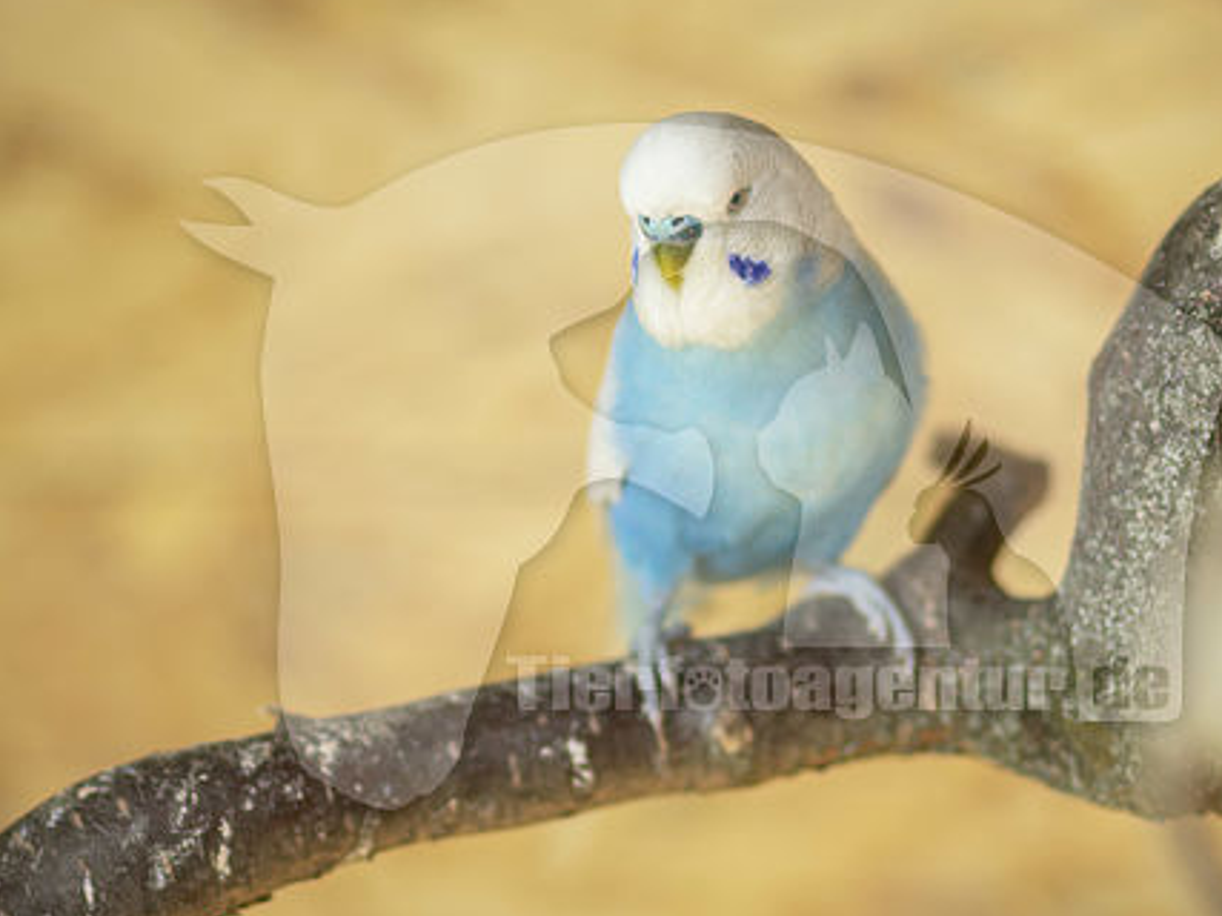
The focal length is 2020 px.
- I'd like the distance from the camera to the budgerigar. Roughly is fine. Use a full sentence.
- The camera is separated from the budgerigar by 34 cm.
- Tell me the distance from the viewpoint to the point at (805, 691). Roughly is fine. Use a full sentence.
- Seen from the camera, the point at (805, 691) lies at a depth of 39 cm.
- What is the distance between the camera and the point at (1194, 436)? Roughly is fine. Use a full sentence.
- The distance from the camera to the point at (1194, 436) is 32 cm.
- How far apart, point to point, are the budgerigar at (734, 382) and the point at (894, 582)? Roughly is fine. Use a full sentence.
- Measured point to point, the budgerigar at (734, 382) and the point at (894, 582) are 7 cm apart.
